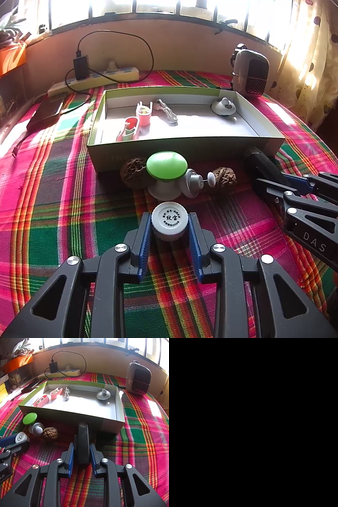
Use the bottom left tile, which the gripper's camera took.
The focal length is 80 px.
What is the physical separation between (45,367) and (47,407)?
481 mm

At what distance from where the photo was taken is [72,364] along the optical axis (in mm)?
427

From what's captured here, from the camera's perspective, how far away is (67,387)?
22.8 cm

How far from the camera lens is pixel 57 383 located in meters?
0.242

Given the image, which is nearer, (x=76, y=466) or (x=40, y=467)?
(x=40, y=467)

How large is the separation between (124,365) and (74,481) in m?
0.592

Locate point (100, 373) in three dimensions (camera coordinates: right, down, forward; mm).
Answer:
(104, -321, 446)

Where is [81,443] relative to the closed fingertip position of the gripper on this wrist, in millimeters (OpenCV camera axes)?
(1, -13, -24)

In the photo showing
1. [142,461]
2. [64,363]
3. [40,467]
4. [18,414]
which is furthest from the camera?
[64,363]

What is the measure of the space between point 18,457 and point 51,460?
7.4 centimetres

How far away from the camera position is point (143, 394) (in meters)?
0.260

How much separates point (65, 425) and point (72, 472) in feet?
0.296

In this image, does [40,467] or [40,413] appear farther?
[40,413]

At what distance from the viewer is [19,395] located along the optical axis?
263 mm

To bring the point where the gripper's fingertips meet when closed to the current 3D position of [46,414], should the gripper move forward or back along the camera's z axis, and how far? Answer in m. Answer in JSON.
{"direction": "forward", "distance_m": 0.020}

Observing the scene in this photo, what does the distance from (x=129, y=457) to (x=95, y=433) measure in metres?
0.079

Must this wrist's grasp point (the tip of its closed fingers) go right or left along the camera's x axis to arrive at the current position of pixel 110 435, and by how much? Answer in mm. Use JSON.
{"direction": "right", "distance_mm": 52}

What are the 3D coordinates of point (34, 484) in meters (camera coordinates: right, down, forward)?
(-0.039, 0.049, 0.039)

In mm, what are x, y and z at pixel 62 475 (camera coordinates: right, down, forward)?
(-21, 51, 63)

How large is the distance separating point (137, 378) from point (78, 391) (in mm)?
232

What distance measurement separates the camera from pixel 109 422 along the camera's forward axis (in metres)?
0.128

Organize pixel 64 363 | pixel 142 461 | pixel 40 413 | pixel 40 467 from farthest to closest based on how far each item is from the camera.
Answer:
pixel 64 363, pixel 40 413, pixel 142 461, pixel 40 467

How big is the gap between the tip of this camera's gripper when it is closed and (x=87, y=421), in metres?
0.045

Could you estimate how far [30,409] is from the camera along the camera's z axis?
0.147 meters

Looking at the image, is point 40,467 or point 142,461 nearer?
point 40,467

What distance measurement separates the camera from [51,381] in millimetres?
239

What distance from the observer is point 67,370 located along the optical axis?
385mm
